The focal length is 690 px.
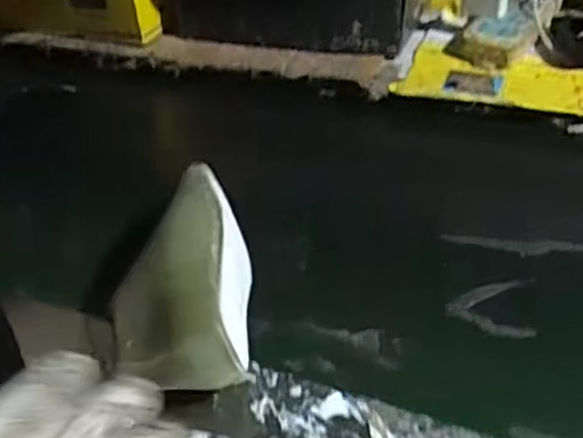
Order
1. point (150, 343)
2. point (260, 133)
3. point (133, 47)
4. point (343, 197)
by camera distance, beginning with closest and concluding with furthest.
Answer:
point (150, 343)
point (343, 197)
point (260, 133)
point (133, 47)

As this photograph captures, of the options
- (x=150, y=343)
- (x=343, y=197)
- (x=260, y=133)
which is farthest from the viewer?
(x=260, y=133)

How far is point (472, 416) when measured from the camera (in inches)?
25.21

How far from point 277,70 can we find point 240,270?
1.338ft

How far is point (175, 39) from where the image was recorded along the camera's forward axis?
96.5cm

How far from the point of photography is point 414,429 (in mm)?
470

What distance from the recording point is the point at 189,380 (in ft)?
1.49

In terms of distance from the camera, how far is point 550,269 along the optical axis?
617 mm

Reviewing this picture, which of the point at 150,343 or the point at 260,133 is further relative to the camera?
the point at 260,133

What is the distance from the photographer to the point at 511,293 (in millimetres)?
596

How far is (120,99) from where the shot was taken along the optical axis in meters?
0.89

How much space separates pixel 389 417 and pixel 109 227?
36.6cm

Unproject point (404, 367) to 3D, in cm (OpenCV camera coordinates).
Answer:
(11.0, 14.8, 67.6)

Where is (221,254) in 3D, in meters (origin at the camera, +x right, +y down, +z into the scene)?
(-0.056, 0.029, 0.538)

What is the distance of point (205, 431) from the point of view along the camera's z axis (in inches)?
18.21

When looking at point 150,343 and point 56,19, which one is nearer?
point 150,343

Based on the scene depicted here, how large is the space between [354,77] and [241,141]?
16.1 cm

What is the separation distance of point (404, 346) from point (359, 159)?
0.743ft

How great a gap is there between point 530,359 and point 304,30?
1.650 feet

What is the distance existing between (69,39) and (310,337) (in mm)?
644

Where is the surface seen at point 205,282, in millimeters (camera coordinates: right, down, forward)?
(-62, 46, 488)

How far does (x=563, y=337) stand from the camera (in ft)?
1.93
